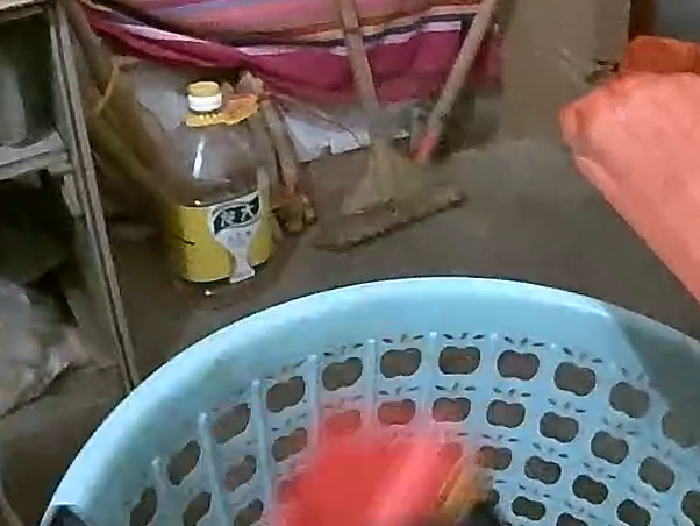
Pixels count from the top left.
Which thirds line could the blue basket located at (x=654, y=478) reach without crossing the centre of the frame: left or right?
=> right
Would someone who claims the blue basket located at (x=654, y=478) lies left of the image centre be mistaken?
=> yes
